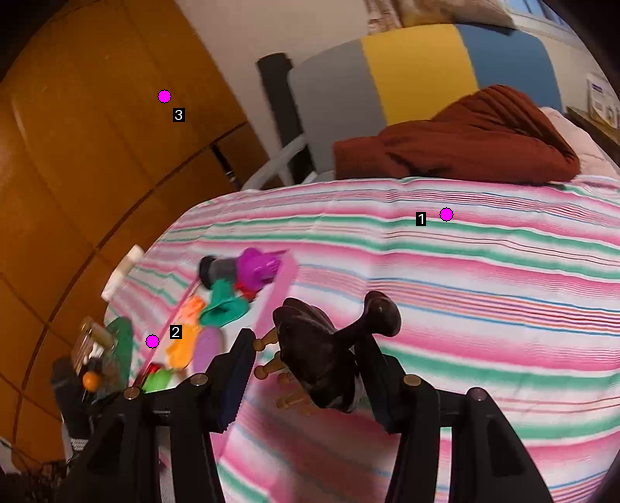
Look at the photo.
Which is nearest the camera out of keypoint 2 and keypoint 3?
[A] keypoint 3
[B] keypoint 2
B

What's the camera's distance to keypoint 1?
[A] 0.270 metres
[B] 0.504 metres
A

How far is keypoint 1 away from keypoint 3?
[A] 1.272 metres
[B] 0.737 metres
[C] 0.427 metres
A

